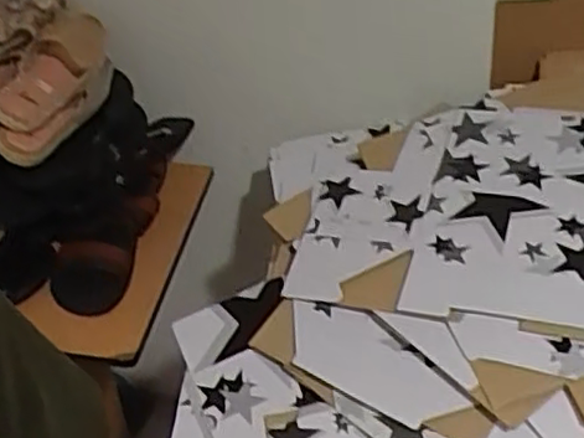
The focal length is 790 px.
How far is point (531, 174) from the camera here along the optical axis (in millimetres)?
974

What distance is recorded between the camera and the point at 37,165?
105.6 centimetres

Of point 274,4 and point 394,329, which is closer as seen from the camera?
point 394,329

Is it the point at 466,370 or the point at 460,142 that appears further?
the point at 460,142

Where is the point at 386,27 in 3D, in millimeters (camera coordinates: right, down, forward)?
(137, -278, 1155)

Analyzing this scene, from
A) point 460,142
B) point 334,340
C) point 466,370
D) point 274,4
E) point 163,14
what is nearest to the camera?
point 466,370

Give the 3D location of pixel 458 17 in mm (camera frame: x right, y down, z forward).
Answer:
(222, -268, 1056)

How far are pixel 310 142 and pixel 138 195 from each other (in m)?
0.279

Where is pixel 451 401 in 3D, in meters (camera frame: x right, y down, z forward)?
(0.165, 0.188, 0.812)

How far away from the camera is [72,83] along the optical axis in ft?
3.642

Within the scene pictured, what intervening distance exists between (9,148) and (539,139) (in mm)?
679

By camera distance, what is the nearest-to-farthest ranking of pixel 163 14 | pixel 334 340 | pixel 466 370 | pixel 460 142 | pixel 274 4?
1. pixel 466 370
2. pixel 334 340
3. pixel 460 142
4. pixel 274 4
5. pixel 163 14

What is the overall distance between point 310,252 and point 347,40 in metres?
0.416

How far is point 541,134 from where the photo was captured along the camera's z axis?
3.313 feet

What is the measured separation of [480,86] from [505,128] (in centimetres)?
13.4

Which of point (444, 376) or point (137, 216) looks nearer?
point (444, 376)

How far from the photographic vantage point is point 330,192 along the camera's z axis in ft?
3.406

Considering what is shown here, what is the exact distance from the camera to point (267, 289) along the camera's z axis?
0.977m

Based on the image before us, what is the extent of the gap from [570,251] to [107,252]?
24.01 inches

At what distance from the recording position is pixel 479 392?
2.640 ft

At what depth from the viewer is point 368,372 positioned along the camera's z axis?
861mm

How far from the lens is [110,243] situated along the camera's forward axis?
1114mm

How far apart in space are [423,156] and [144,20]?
72.3 cm
